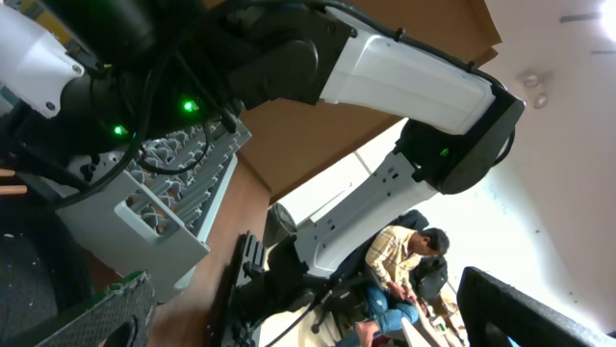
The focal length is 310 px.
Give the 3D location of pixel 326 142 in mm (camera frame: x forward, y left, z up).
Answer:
(920, -53, 95)

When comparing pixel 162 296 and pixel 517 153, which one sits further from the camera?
pixel 517 153

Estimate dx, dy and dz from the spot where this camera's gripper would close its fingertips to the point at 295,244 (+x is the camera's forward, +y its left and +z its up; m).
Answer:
(0.354, 0.017, -0.066)

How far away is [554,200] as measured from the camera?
2566mm

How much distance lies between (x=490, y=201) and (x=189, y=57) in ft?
9.544

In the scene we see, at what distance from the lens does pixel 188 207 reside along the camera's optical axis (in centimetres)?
44.9

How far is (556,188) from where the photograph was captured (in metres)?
2.535

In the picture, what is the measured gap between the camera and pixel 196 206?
45.6 centimetres

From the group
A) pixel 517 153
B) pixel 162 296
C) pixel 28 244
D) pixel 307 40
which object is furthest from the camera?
pixel 517 153

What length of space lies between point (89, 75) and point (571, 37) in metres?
2.998

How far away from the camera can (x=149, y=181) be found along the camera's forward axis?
460 millimetres

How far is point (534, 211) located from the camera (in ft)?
8.551

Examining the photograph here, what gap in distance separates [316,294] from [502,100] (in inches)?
13.11

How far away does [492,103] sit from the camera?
29.7 centimetres

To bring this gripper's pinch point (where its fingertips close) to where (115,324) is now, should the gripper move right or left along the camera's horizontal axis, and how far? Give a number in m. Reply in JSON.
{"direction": "left", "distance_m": 0.047}

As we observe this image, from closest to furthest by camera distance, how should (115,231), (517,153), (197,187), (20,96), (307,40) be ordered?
1. (307,40)
2. (20,96)
3. (115,231)
4. (197,187)
5. (517,153)

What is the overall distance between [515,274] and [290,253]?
3.114 metres

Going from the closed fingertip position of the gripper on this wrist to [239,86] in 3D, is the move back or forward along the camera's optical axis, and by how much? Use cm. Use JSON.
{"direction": "forward", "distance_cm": 9.3}

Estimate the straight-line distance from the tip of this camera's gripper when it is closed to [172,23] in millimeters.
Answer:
163

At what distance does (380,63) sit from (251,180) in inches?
27.78

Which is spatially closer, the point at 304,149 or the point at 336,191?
the point at 304,149

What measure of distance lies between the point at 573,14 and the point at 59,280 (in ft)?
10.086

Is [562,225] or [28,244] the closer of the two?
[28,244]

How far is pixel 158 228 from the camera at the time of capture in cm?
35.9

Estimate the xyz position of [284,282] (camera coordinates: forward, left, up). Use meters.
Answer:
(0.441, 0.034, -0.153)

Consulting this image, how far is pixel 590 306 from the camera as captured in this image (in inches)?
111.76

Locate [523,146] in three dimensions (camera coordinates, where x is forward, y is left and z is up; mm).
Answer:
(2456, -1700, 218)
